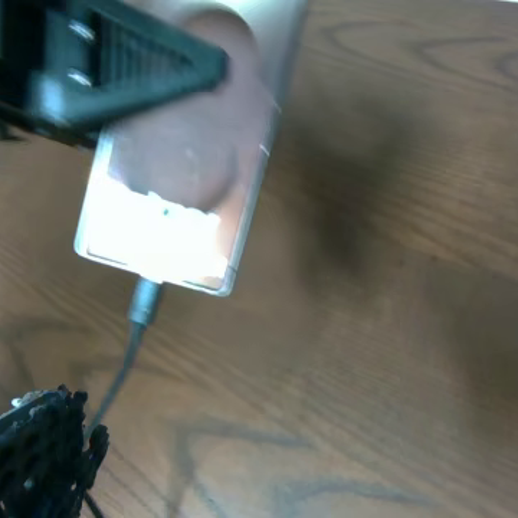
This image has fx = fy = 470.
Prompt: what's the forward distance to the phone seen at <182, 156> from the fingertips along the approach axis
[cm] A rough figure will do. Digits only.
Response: 15

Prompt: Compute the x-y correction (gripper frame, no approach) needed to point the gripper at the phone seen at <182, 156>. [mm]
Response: left: 59, up: 22

